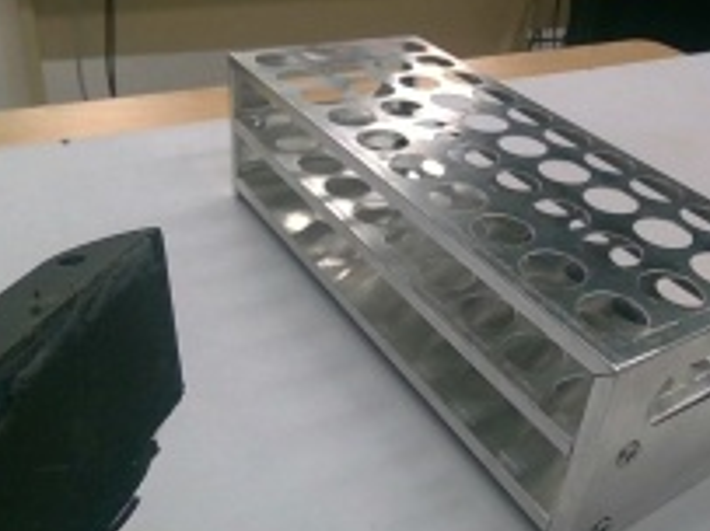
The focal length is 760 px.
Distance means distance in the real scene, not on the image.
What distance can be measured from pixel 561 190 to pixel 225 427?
0.136 metres

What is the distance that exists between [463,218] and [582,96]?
0.367 meters

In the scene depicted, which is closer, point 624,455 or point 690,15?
point 624,455

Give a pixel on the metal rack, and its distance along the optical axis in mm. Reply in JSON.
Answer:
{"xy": [515, 295], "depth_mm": 199}

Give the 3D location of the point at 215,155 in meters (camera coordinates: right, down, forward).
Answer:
(-0.074, -0.060, 0.428)

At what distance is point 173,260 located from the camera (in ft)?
1.112

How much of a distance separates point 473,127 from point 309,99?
2.63 inches

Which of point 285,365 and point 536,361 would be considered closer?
point 536,361

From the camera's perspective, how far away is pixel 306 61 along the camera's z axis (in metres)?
0.342

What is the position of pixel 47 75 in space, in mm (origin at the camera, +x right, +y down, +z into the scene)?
(-596, -377, 1580)

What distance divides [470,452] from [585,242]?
0.080 meters

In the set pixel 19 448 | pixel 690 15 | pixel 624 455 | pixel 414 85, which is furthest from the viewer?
pixel 690 15

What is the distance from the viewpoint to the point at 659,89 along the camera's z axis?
57.8 centimetres

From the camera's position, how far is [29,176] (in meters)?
0.399

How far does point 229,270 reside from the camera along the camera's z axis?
0.333 metres

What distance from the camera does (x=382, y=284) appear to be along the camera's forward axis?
289 millimetres

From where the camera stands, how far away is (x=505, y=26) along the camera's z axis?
1978 millimetres

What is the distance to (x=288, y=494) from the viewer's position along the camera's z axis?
235mm
